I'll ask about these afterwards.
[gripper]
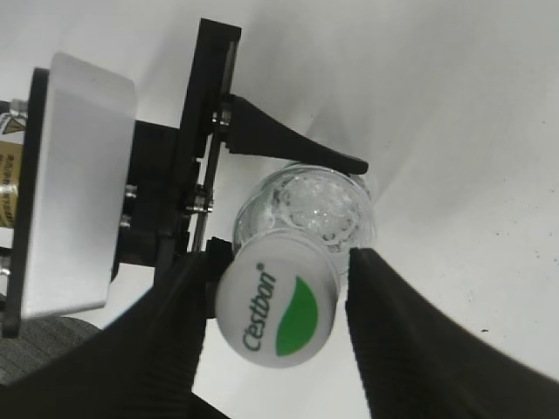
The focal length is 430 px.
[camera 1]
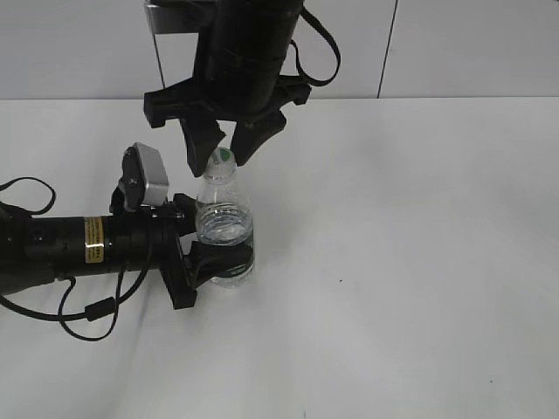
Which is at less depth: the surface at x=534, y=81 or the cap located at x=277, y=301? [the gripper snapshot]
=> Comparing the surface at x=534, y=81 with the cap located at x=277, y=301, the nearer to the camera is the cap located at x=277, y=301.
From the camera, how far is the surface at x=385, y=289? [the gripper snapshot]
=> The distance from the camera to the surface at x=385, y=289 is 9.3 cm.
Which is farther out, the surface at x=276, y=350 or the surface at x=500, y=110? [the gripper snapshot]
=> Between the surface at x=276, y=350 and the surface at x=500, y=110, the one lying at greater depth is the surface at x=500, y=110.
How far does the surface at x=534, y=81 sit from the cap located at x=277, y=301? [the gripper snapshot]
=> Taking depth into account, the cap located at x=277, y=301 and the surface at x=534, y=81 are 22.0 cm apart.
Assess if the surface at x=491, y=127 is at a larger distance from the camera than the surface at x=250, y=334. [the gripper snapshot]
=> yep
